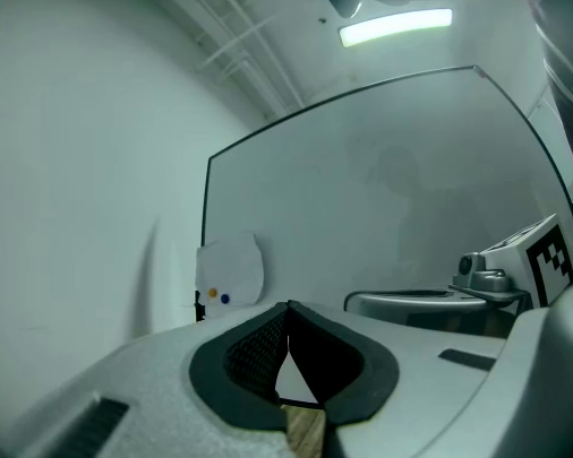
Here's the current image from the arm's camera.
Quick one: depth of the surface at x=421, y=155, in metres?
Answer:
0.352
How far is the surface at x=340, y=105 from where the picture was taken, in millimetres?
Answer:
484
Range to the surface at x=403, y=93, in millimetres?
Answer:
394
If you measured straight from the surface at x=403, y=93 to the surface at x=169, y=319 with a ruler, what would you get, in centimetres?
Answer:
132.2
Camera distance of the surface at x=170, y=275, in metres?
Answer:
0.751
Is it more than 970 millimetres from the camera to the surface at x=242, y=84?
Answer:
Yes
